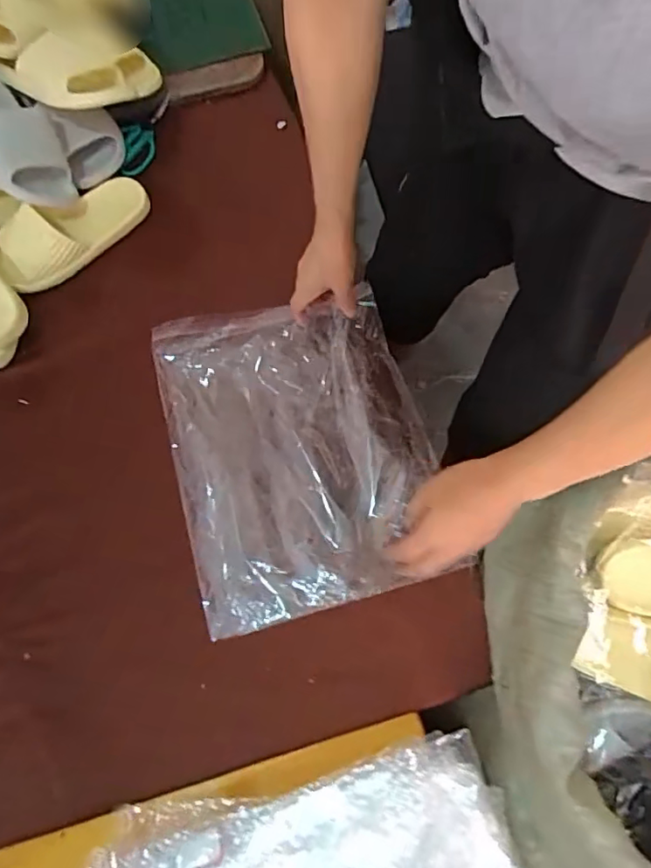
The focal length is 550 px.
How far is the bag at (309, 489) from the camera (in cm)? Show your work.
Opposite edges: (272, 308), (334, 606)
Actual span ≈ 36.7 cm
Apparent span = √((334 - 272)² + (606 - 308)²) = 304 px
Distance = focal length × actual span / apparent span = 550 × 36.7 / 304 = 66.4 cm
